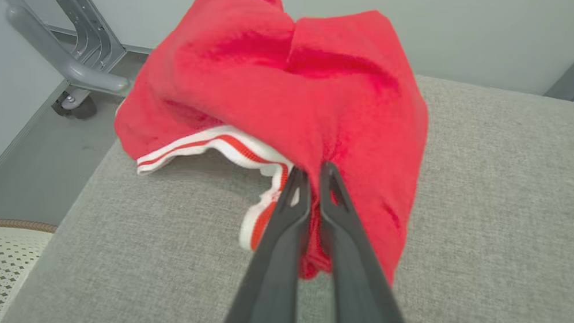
Along the camera's viewing axis, the grey padded table at pixel 512,234 is 14.4 cm out.
In camera coordinates, the garment at pixel 294,90 has a depth of 13.7 cm.
The spot at 540,285 lies at roughly 13.0 cm from the camera.
The spot at 529,16 is at a depth of 36.4 cm.
The z-distance from the camera to the spot at 500,305 is 12.8 cm.
The distance between the lens and the spot at 212,314 is 14.3 cm.
In camera coordinates, the spot at 244,76 has a depth of 14.1 cm.
